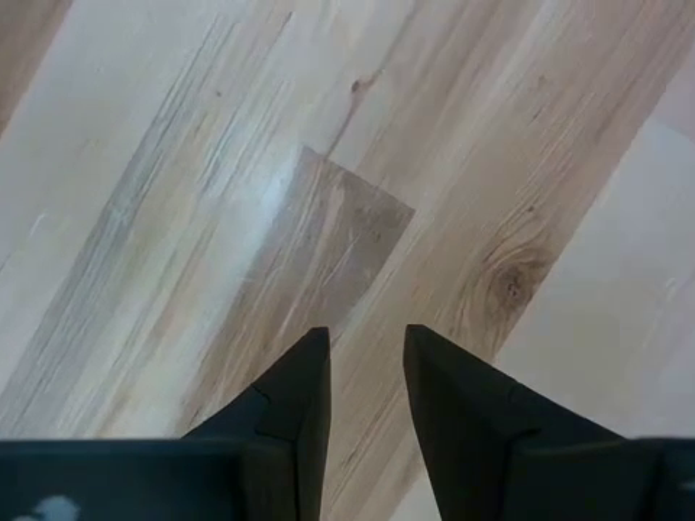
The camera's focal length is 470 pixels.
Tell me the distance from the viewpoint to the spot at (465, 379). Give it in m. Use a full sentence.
The estimated depth of the spot at (465, 379) from the camera is 0.077 m.

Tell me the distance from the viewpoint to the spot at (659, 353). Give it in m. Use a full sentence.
The estimated depth of the spot at (659, 353) from the camera is 0.143 m.

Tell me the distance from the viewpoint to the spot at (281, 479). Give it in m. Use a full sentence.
The estimated depth of the spot at (281, 479) from the camera is 0.048 m.

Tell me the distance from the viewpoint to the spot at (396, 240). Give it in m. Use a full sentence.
The estimated depth of the spot at (396, 240) from the camera is 0.145 m.

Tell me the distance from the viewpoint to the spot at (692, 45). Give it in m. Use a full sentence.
The estimated depth of the spot at (692, 45) from the camera is 0.141 m.

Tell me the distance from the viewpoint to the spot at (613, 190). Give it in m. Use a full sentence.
The estimated depth of the spot at (613, 190) from the camera is 0.143 m.

